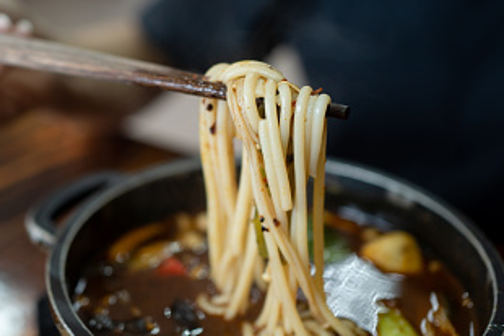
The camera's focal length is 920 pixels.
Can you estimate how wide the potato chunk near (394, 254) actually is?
2.0 cm
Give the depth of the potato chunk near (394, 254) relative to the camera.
44.4 cm
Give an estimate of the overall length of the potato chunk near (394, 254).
3.0 cm
